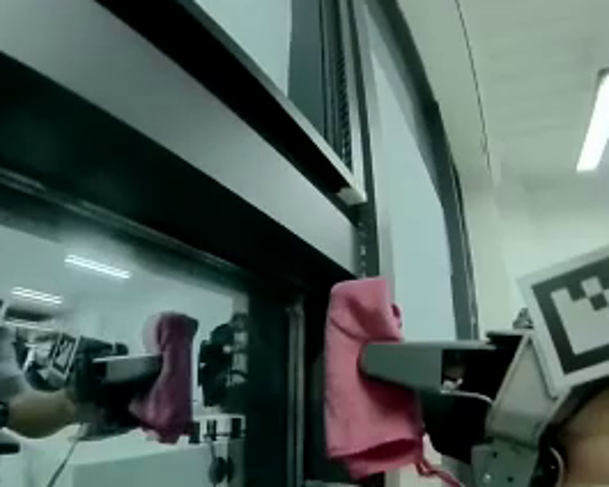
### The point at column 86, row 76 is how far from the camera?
14.0 cm

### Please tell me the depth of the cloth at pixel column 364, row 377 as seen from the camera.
24.6 cm

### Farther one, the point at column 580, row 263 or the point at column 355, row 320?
the point at column 355, row 320

